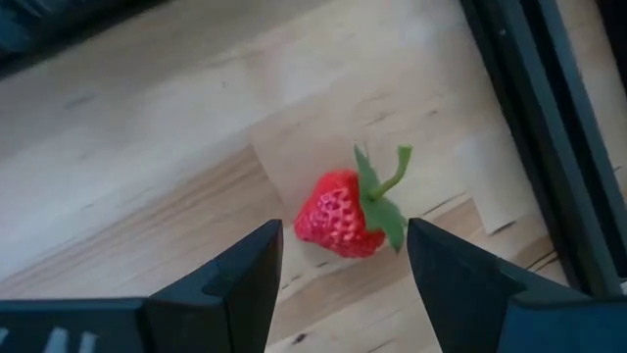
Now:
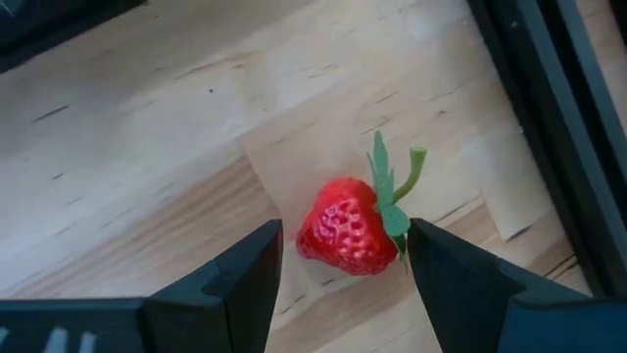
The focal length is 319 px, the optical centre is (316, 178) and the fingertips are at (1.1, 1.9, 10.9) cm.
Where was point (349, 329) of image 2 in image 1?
[342, 308]
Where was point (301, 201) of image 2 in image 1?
[302, 187]
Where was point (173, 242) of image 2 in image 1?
[184, 221]
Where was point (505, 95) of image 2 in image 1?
[494, 98]
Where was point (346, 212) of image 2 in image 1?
[338, 199]
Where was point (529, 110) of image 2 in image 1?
[516, 113]
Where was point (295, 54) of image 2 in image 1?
[302, 52]
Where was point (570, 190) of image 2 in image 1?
[552, 191]
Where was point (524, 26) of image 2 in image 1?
[512, 34]
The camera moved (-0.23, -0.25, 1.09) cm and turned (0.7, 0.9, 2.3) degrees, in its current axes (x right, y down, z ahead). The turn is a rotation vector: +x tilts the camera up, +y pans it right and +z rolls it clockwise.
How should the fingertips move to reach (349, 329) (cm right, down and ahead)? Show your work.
Same point in image 1: (342, 308)
Lens distortion: small
Corrected for the turn = (342, 308) rotated by (-0.7, -0.9, -2.3) degrees = (342, 311)
Disparity in y = 311 - 329 = -18 px
Pixels from centre = 311 - 178 = 133 px
Depth = (focal length * move down - pixels from centre * move ahead) / disparity = (319 * (-0.25) - 133 * 1.09) / (-18) = (-79.75 - 144.97) / (-18) = -224.72 / (-18) = 12.5 cm
Right of the camera = (x - centre x) * depth / focal length = (349 - 316) * 12.5 / 319 = 1.3 cm
Down from the camera = (y - centre y) * depth / focal length = (329 - 178) * 12.5 / 319 = 5.9 cm
From the fingertips = (right, down, depth) - fingertips = (1.3, 5.9, 12.5) - (1.1, 1.9, 10.9) = (0.2, 4.0, 1.6) cm
Would the fingertips close on that exact spot? no
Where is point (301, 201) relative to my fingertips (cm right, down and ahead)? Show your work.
Same point in image 1: (302, 187)
Lens distortion: small
Corrected for the turn = (302, 187) rotated by (-0.7, -0.9, -2.3) degrees = (297, 192)
Disparity in y = 192 - 201 = -9 px, too small to triangulate
Depth ~ 12.0 cm
Right of the camera = (x - centre x) * depth / focal length = (301 - 316) * 12.0 / 319 = -0.6 cm
Down from the camera = (y - centre y) * depth / focal length = (201 - 178) * 12.0 / 319 = 0.9 cm
From the fingertips = (right, down, depth) - fingertips = (-0.6, 0.9, 12.0) - (1.1, 1.9, 10.9) = (-1.7, -1.0, 1.1) cm
Would the fingertips close on that exact spot? maybe
